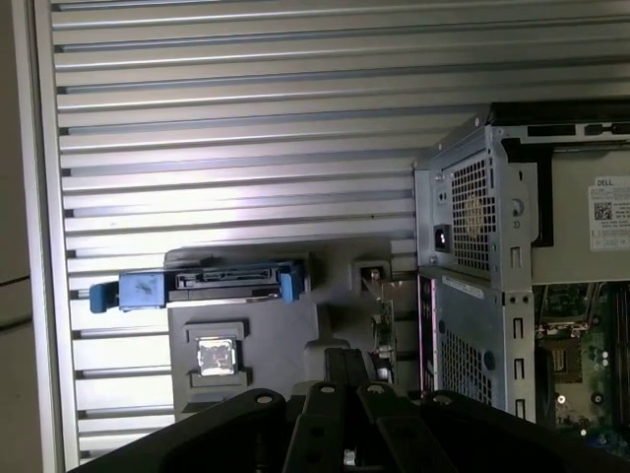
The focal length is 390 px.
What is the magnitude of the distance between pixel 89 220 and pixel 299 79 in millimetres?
248

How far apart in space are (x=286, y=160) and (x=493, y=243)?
22.2 centimetres

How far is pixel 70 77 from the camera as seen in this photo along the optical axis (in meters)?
0.377

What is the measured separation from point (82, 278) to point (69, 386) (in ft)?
0.354

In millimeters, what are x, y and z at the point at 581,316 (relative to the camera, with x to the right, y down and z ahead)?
(248, 71, 360)

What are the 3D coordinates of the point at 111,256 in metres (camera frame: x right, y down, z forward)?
(-0.200, 0.015, 0.378)

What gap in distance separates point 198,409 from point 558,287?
0.357 metres

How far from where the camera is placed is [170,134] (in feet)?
1.238

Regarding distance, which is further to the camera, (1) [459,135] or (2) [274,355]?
(2) [274,355]

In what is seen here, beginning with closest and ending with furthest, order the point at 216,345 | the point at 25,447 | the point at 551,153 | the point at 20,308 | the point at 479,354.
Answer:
the point at 551,153 → the point at 479,354 → the point at 216,345 → the point at 20,308 → the point at 25,447

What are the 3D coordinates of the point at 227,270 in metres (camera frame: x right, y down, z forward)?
(-0.052, 0.017, 0.230)

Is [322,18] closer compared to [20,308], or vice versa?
[322,18]

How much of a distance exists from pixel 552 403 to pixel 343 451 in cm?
19.8

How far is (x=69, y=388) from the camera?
38.0 cm

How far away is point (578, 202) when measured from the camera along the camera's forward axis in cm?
22.1

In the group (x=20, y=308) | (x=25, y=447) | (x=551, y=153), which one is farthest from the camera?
(x=25, y=447)

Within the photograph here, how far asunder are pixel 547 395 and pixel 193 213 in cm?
31.9

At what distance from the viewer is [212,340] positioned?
362mm

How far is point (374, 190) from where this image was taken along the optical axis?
37.8 centimetres

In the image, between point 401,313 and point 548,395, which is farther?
point 401,313

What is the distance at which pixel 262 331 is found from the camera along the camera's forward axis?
0.373 m

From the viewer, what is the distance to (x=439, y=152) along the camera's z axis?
0.293m

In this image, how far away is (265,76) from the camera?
0.377m
